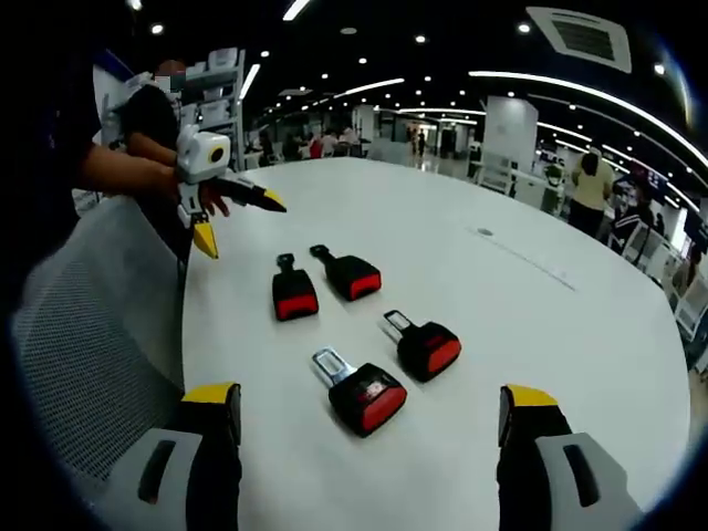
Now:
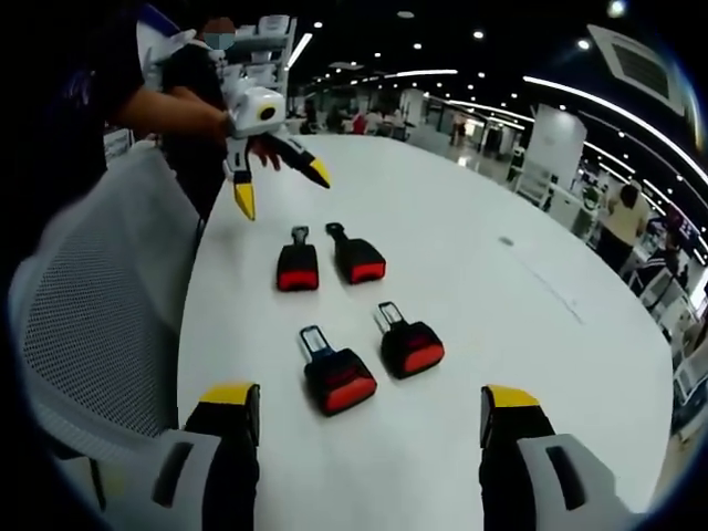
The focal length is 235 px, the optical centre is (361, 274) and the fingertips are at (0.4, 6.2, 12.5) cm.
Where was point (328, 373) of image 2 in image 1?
[355, 392]
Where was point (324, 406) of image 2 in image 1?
[359, 426]
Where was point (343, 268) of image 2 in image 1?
[338, 287]
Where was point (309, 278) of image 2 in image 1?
[307, 302]
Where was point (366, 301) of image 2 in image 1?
[370, 314]
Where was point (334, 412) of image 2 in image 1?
[370, 430]
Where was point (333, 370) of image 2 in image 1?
[359, 388]
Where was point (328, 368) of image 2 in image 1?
[353, 388]
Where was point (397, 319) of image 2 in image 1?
[406, 325]
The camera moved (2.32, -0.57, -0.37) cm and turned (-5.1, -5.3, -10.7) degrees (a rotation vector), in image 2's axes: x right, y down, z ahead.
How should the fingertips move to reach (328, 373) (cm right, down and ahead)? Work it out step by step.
Match in image 1: (355, 392)
Lens distortion: small
With the camera's turn undone = (355, 392) rotated by (5.1, 5.3, 10.7) degrees = (357, 366)
Parallax in x = 357 - 328 = 29 px
Pixels from centre = 357 - 361 = -4 px
Depth = (focal length * move right - pixels from centre * move ahead) / parallax = (235 * 2.32 - (-4) * (-0.37)) / 29 = (545.2 - 1.48) / 29 = 543.72 / 29 = 18.7 cm
Right of the camera ~ -2.9 cm
Down from the camera ~ 8.5 cm
Offset = (right, down, depth) - fingertips = (-2.9, 8.5, 18.7) - (0.4, 6.2, 12.5) = (-3.3, 2.3, 6.2) cm
Between the fingers? no
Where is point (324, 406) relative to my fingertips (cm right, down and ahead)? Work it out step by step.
Match in image 1: (359, 426)
Lens distortion: significant, but it mostly cancels in the depth
With the camera's turn undone = (359, 426) rotated by (5.1, 5.3, 10.7) degrees = (355, 397)
Parallax in x = 355 - 324 = 31 px
Pixels from centre = 355 - 361 = -6 px
Depth = (focal length * move right - pixels from centre * move ahead) / parallax = (235 * 2.32 - (-6) * (-0.37)) / 31 = (545.2 - 2.22) / 31 = 542.98 / 31 = 17.5 cm
Right of the camera ~ -3.1 cm
Down from the camera ~ 11.2 cm
Offset = (right, down, depth) - fingertips = (-3.1, 11.2, 17.5) - (0.4, 6.2, 12.5) = (-3.5, 5.0, 5.0) cm
Between the fingers? no
